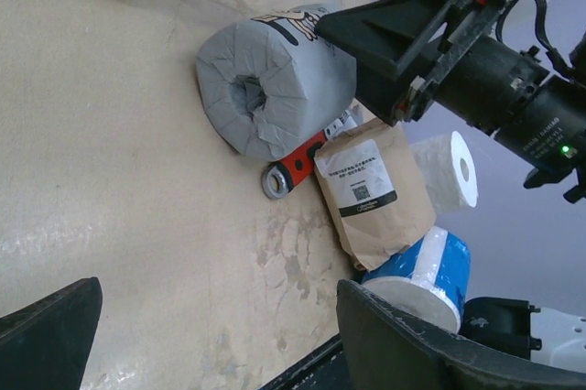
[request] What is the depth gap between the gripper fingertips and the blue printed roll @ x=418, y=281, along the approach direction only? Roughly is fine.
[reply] approximately 5 inches
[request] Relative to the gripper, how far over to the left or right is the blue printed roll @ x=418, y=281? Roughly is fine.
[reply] 8 inches to the right
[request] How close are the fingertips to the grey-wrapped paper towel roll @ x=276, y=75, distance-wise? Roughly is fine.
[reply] approximately 8 inches
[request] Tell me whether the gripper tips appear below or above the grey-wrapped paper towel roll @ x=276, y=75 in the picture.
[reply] below
